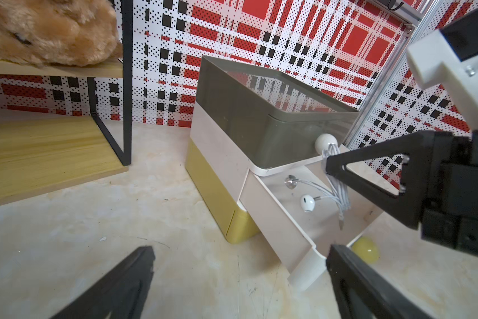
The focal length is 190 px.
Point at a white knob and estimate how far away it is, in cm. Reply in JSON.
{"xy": [326, 138], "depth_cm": 25.1}
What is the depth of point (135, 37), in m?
0.429
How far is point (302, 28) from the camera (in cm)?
54.0
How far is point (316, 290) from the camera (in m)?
0.279
